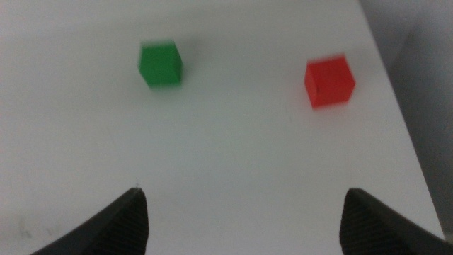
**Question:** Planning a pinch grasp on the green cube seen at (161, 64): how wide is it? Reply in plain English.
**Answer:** About 2.7 inches.

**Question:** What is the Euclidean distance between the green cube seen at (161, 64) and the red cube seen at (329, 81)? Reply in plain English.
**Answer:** Around 9.6 inches, point to point.

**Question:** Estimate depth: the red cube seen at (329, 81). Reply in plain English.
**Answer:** I'd say 16.9 inches.

